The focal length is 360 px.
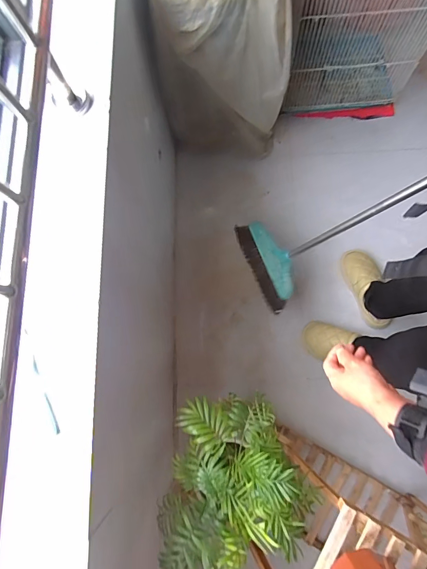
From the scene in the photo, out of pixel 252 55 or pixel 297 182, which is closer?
pixel 252 55

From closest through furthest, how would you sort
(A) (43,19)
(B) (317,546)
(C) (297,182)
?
(A) (43,19) → (B) (317,546) → (C) (297,182)

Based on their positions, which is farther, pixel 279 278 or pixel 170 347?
pixel 170 347

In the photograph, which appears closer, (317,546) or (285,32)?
(285,32)

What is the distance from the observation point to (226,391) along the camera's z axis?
116.6cm

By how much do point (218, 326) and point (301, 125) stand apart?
33.53 inches

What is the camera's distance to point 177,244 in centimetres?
124.3

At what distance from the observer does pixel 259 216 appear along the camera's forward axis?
134.8cm

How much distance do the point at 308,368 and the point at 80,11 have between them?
1.211 meters

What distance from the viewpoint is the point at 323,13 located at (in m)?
0.955

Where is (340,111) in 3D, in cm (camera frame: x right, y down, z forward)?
(50.8, -68.3, 135.2)

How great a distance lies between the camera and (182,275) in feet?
4.074

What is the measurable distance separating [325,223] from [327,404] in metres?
0.676

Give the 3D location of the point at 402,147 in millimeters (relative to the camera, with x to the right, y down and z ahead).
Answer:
(773, -555, 1379)

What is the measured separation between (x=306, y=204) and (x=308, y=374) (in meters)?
0.642

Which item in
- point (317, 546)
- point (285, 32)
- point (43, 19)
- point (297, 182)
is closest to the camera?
point (43, 19)

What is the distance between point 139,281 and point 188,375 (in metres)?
0.343

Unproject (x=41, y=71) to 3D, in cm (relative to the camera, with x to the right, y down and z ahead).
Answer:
(-26.5, -33.6, 57.1)

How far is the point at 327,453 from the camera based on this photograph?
1124 millimetres

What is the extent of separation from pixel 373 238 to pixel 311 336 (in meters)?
0.427

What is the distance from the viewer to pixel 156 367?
3.794 feet

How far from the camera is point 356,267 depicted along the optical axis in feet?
3.849

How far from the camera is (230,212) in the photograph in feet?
4.326
